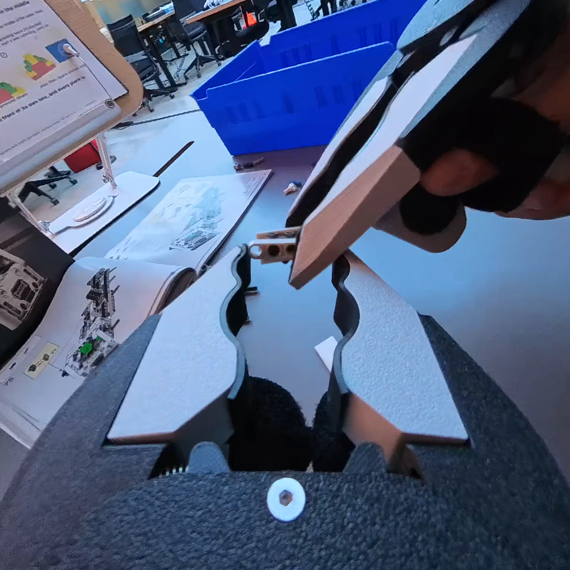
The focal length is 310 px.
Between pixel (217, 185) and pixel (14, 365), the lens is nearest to pixel (14, 365).
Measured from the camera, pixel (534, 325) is nineteen centimetres away.
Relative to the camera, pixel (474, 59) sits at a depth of nine centimetres.
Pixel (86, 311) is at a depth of thirty-three centimetres.
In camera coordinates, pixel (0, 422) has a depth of twenty-nine centimetres.
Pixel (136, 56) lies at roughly four hundred forty centimetres from the camera.
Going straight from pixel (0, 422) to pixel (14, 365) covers seven centimetres.
